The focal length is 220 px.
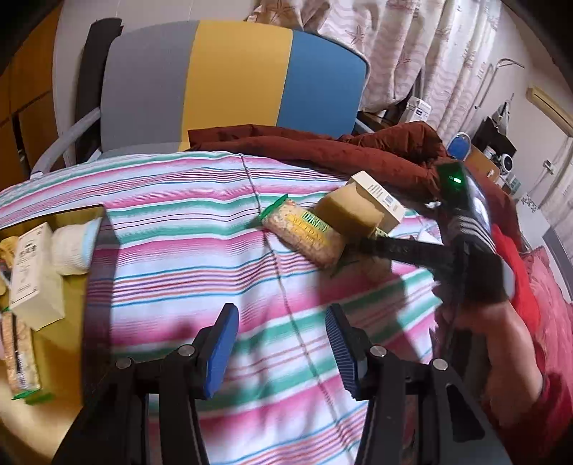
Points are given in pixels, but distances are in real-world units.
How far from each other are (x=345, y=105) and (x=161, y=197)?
903 millimetres

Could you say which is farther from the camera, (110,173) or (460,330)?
(110,173)

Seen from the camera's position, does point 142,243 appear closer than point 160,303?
No

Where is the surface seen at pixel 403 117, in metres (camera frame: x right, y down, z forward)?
(0.648, -0.700, 0.882)

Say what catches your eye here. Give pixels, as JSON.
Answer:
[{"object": "white box", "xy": [34, 272]}, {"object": "rolled white cloth", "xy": [77, 247]}, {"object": "container", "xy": [77, 286]}]

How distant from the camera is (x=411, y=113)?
83.1cm

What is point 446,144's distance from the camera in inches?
48.43

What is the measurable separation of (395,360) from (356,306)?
0.548 feet

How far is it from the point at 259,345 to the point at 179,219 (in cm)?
16.9

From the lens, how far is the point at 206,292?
0.195 metres

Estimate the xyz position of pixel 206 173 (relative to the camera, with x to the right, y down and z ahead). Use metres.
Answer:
(-0.115, -0.117, 0.309)

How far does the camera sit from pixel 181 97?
0.611 metres

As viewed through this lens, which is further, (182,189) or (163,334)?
(182,189)

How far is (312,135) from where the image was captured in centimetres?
47.8

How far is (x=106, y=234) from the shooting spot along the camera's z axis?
6.34 inches

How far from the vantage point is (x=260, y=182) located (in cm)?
32.1

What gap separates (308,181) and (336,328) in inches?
12.11

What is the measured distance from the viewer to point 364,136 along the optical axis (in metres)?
0.459
